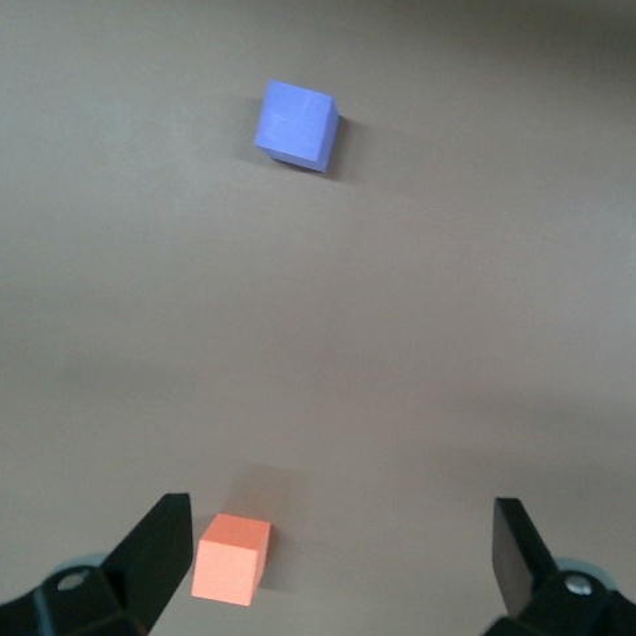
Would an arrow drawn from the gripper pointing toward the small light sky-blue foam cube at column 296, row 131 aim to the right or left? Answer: Left.
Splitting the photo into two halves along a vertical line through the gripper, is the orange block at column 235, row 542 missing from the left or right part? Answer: Right.
